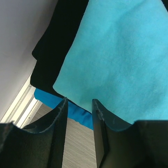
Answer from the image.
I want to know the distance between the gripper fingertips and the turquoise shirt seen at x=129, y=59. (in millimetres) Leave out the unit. 67
